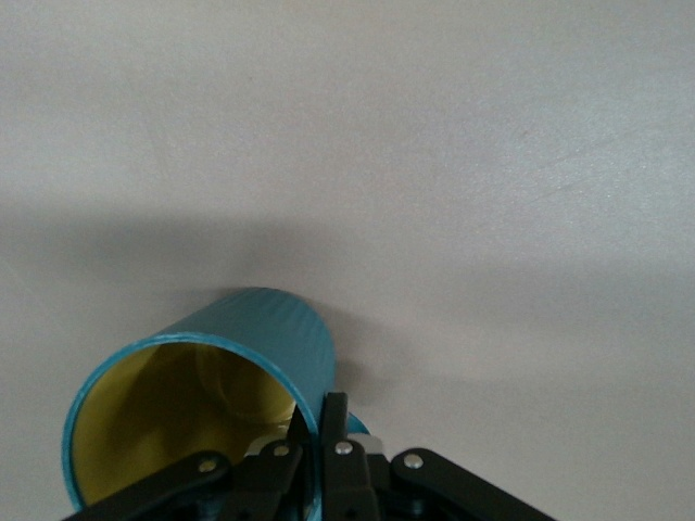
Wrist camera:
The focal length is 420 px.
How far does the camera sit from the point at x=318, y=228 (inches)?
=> 8.1 inches
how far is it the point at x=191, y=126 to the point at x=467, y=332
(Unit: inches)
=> 6.6 inches
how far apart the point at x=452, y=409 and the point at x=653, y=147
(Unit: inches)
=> 6.2 inches
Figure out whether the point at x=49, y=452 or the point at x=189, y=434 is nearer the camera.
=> the point at x=189, y=434
